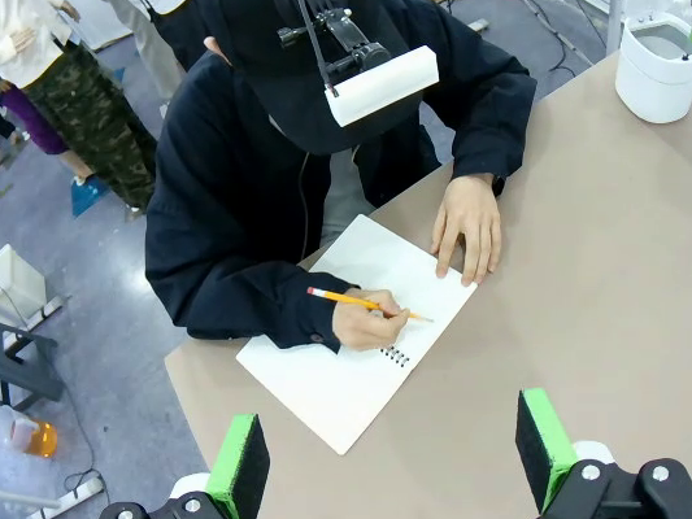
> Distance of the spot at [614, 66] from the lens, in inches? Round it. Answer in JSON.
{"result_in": 28}
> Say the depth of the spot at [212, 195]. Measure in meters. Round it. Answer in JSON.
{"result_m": 0.62}
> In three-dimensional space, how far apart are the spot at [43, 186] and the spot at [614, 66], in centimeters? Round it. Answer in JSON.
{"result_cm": 303}
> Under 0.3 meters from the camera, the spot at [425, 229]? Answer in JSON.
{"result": false}
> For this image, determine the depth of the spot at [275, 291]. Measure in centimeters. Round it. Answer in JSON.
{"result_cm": 59}
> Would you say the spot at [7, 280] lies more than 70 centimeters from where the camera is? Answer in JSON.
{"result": true}
